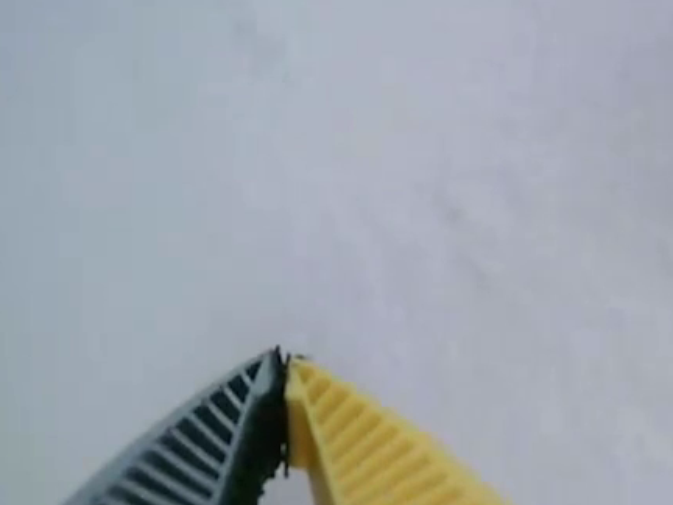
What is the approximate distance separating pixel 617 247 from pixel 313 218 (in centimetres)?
11.1

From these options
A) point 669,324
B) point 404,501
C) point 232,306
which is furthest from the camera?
point 232,306

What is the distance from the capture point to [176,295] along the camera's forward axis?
11.66 inches

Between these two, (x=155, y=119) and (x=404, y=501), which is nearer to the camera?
(x=404, y=501)

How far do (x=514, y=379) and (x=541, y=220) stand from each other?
4.9 cm

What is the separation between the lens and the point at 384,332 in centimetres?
23.2

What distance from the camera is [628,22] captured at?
0.22 metres

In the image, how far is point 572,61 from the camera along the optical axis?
0.23 m

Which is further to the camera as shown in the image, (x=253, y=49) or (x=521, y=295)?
(x=253, y=49)

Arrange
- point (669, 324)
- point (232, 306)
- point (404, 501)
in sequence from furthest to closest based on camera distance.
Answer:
point (232, 306)
point (669, 324)
point (404, 501)

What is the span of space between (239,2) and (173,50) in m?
0.04

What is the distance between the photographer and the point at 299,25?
1.030 ft

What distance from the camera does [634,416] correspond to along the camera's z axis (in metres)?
0.18

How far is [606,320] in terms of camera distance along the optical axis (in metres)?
0.20

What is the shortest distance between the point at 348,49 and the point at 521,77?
8.1 centimetres

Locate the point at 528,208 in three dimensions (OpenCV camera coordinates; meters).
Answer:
(0.060, -0.014, 0.220)

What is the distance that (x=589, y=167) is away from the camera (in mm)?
214

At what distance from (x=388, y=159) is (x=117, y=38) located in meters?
0.22

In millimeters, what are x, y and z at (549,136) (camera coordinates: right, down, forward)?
(68, -37, 224)

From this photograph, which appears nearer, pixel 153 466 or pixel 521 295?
pixel 153 466

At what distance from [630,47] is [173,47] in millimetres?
232

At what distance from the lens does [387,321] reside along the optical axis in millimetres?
233

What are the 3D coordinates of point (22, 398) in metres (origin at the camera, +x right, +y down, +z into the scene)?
(-0.149, 0.069, 0.333)
